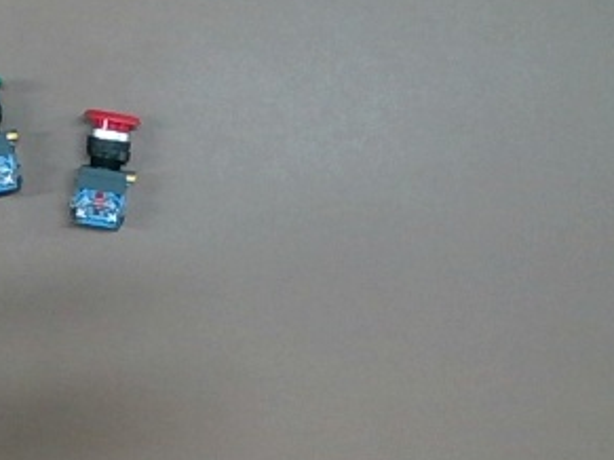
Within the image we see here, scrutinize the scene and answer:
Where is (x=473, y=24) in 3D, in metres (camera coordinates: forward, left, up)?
(0.600, -0.113, 0.142)

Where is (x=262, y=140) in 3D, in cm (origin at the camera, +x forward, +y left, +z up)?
(57.9, 3.2, 6.2)

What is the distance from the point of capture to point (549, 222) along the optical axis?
24.40 inches

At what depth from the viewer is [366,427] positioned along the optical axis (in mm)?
606

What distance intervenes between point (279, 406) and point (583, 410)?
227 millimetres

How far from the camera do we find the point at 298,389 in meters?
0.59

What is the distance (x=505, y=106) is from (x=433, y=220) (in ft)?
0.31

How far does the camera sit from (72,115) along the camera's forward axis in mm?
554

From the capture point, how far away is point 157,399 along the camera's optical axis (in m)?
0.58

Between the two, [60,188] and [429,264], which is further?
[429,264]

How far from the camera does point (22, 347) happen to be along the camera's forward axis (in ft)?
1.83

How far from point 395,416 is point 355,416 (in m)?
0.03

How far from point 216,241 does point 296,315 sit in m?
0.08

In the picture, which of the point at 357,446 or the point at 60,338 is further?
the point at 357,446

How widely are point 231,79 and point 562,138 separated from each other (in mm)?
239

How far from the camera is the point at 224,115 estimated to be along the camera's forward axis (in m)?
0.57

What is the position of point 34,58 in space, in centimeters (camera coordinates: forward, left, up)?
(54.7, 18.7, 11.8)

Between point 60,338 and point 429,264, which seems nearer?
point 60,338

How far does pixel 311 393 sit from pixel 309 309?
62 millimetres

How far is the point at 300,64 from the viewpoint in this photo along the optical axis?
58.1 centimetres

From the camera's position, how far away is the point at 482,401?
0.62m
